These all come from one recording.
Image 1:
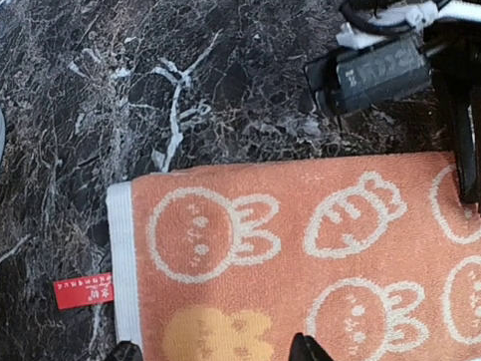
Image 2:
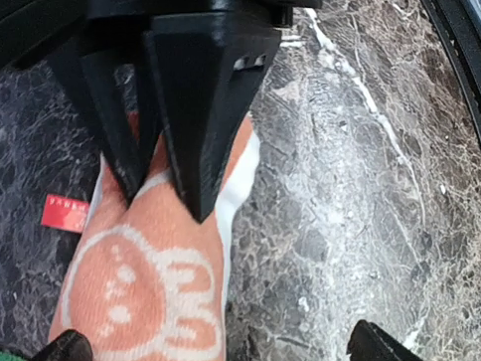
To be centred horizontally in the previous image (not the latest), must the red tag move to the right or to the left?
right
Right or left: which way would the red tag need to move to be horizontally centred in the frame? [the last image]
right
